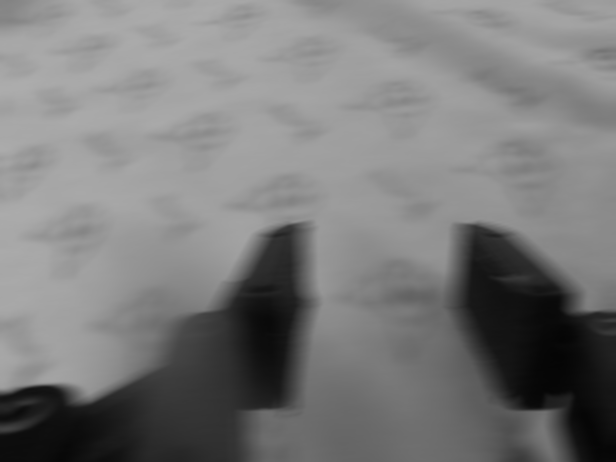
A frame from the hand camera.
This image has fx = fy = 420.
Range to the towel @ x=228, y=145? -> 17 cm
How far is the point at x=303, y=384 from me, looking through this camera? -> 11 cm
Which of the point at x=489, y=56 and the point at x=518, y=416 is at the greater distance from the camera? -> the point at x=489, y=56
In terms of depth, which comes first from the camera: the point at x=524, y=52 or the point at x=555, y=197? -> the point at x=555, y=197
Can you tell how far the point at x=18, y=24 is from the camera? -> 27 cm
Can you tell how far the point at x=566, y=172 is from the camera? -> 12 cm
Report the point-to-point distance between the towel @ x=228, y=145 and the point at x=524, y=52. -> 13 cm
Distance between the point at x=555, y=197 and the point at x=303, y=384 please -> 9 cm
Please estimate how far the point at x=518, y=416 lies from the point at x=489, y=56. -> 14 cm
